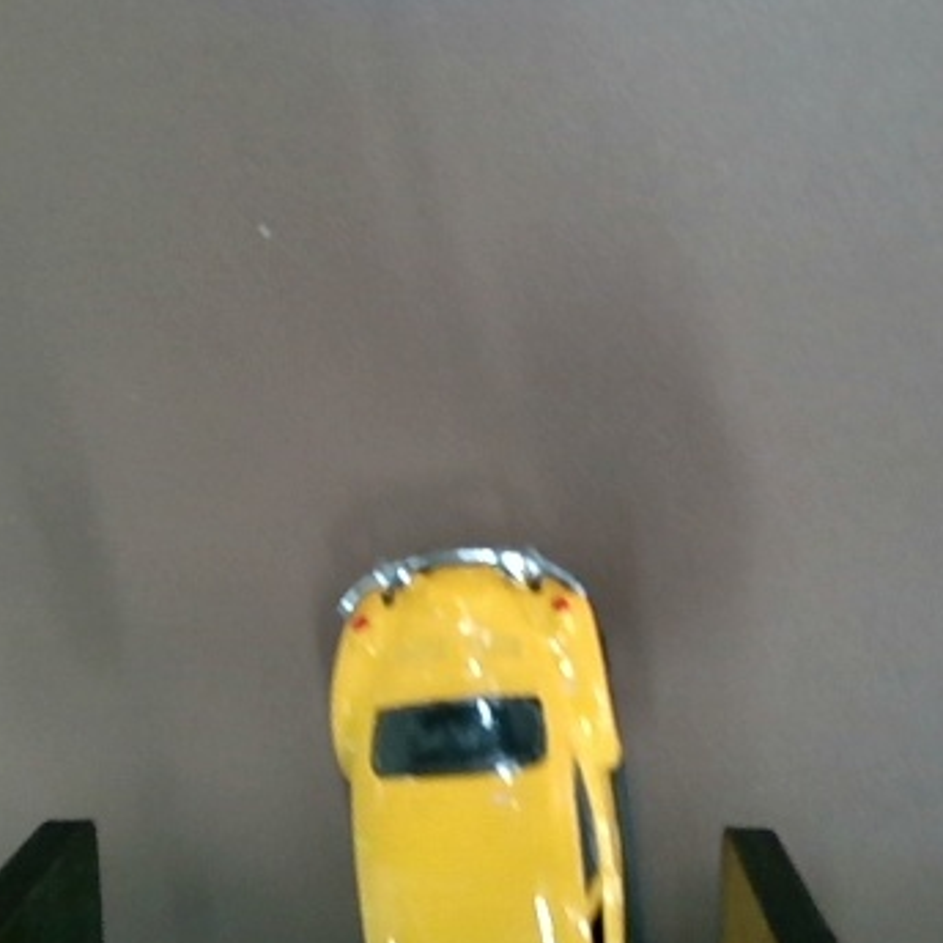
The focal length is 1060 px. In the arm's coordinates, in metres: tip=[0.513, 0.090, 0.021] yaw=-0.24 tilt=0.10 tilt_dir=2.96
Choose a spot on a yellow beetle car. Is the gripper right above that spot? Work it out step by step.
Yellow beetle car: at (472, 722)
Where the gripper would land: (419, 850)
Error right in the image ≈ 0.008 m
Error up in the image ≈ 0.021 m
Image right, in the arm's axes = (cos(yaw), sin(yaw)) = (cos(-0.24), sin(-0.24)) = (0.971, -0.238)
Image up, in the arm's axes = (-sin(yaw), cos(yaw)) = (0.238, 0.971)
Move = error right * image right + error up * image up = 0.008 * (0.971, -0.238) + 0.021 * (0.238, 0.971) = (0.013, 0.018) m
New position = tip + move = (0.513, 0.090) + (0.013, 0.018) = (0.526, 0.108) m
Length of the move = sqrt(0.013^2 + 0.018^2) = 0.022 m
Lined up (within 0.02 m)? 0.022 >= 0.02, so no
